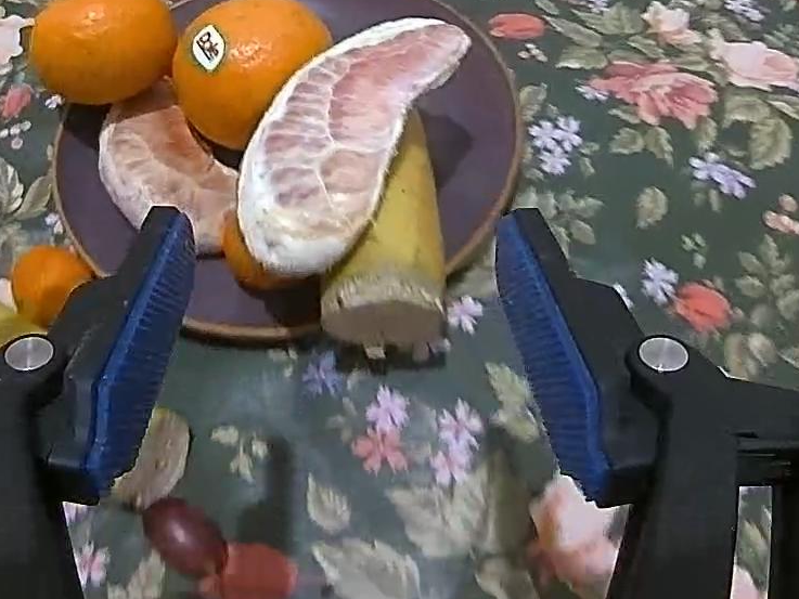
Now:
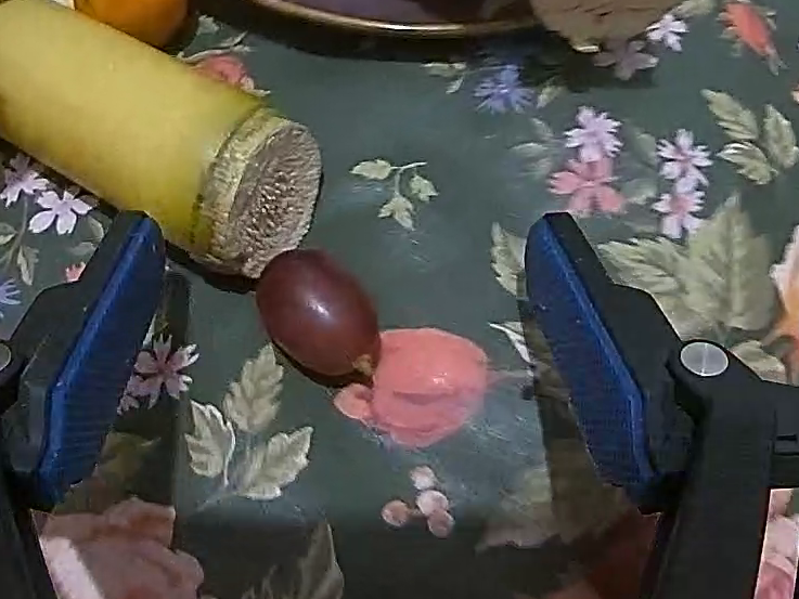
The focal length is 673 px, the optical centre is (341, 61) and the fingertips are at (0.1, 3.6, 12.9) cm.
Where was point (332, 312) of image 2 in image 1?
[188, 537]
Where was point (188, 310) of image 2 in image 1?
[102, 527]
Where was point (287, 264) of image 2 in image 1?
[160, 507]
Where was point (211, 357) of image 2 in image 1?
[120, 556]
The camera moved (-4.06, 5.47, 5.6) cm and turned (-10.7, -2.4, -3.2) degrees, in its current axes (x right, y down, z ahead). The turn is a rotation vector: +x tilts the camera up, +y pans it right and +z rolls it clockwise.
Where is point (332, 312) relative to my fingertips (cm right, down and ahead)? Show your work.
In image 1: (188, 537)
Lens distortion: too large to triangulate
Depth ~ 11.3 cm
Right of the camera ~ -0.2 cm
Down from the camera ~ 4.4 cm
Offset = (right, down, depth) - fingertips = (-0.2, 4.4, 11.3) - (0.1, 3.6, 12.9) = (-0.3, 0.8, -1.6) cm
Between the fingers? yes
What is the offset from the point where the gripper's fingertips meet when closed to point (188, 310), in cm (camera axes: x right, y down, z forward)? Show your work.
In image 1: (102, 527)
Lens distortion: too large to triangulate
Depth ~ 12.7 cm
Right of the camera ~ -3.1 cm
Down from the camera ~ 5.0 cm
Offset = (right, down, depth) - fingertips = (-3.1, 5.0, 12.7) - (0.1, 3.6, 12.9) = (-3.2, 1.4, -0.2) cm
Between the fingers? maybe
